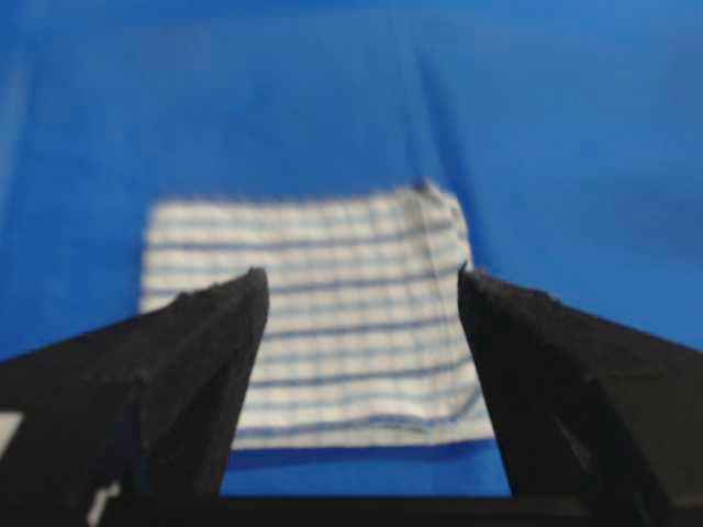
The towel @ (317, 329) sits 14.3 inches from the camera.
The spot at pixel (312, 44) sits 19.2 inches from the camera.
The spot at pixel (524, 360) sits 4.4 inches from the camera.
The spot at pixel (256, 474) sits 13.2 inches from the camera.
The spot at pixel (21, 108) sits 18.6 inches from the camera.
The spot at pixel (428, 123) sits 17.5 inches from the camera.
